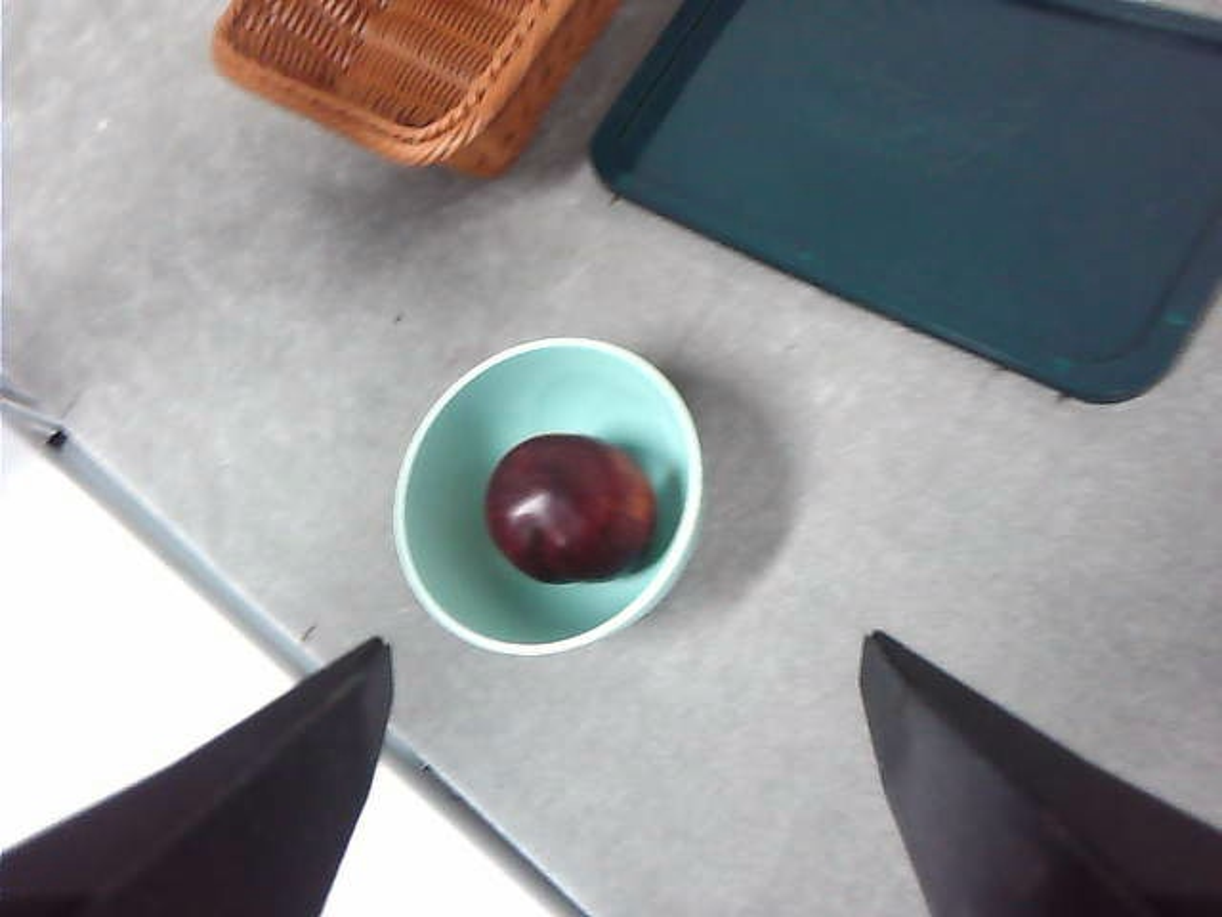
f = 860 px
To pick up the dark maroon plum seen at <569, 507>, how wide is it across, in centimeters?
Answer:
6.4
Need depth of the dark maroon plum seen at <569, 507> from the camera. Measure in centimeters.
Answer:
30.4
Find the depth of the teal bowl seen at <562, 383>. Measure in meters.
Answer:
0.350
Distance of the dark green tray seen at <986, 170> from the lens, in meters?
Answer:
0.352
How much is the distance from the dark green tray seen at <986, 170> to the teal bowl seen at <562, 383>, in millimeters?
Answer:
193
